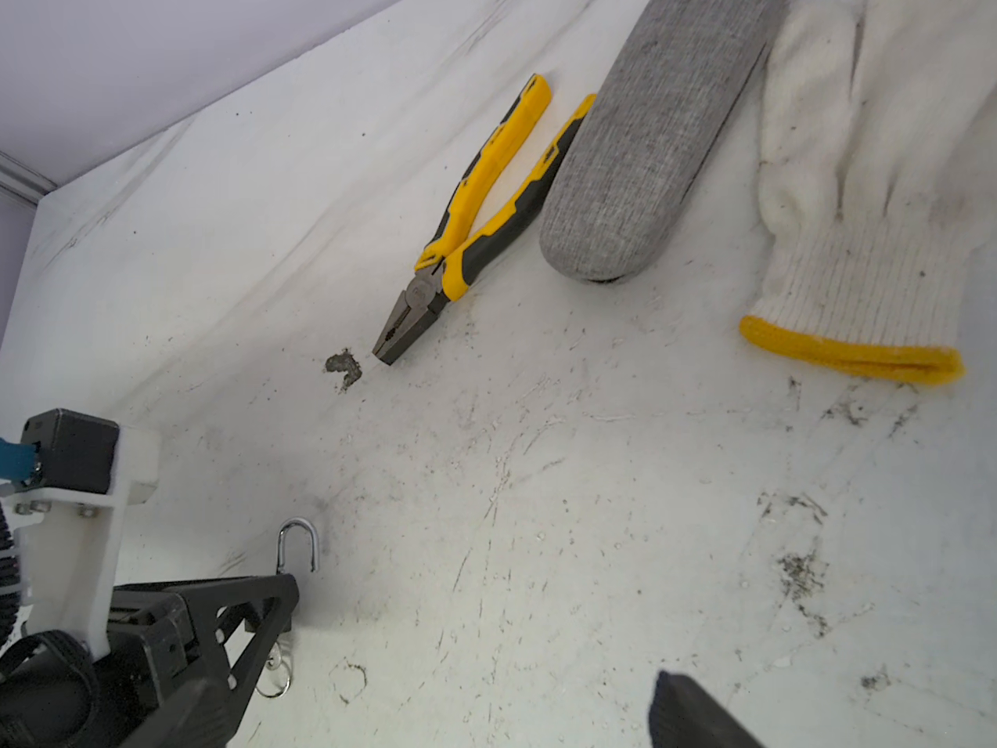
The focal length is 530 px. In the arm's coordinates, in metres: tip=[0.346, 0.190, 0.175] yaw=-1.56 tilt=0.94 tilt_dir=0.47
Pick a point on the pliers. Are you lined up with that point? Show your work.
Pliers: pixel (451, 269)
Where the gripper would land if lowered straight down: (621, 645)
Offset right in the picture ≈ -0.063 m
Offset up in the picture ≈ 0.179 m
Picture right, in the arm's axes = (cos(yaw), sin(yaw)) = (cos(-1.56), sin(-1.56)) = (0.011, -1.000)
Picture up, in the arm's axes = (-sin(yaw), cos(yaw)) = (1.000, 0.011)
Move = offset right · picture right + offset up · picture up = -0.063 · (0.011, -1.000) + 0.179 · (1.000, 0.011) = (0.178, 0.065) m
New position = tip + move = (0.346, 0.190) + (0.178, 0.065) = (0.524, 0.255) m
Length of the move = √(0.178² + 0.065²) = 0.189 m
Lined up (within 0.02 m)? 0.189 ≥ 0.02, so no
